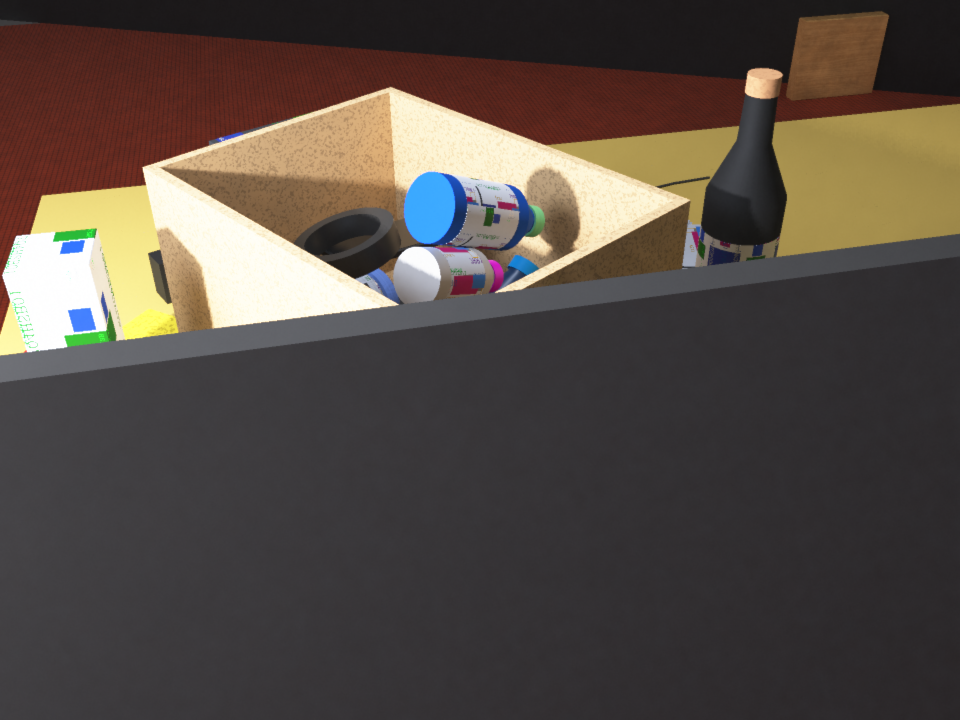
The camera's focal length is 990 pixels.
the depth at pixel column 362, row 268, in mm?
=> 906 mm.
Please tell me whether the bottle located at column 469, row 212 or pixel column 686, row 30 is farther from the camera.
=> Pixel column 686, row 30.
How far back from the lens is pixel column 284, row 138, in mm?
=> 1005 mm.
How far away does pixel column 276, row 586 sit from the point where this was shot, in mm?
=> 485 mm.
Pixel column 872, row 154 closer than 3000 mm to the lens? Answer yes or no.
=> Yes.
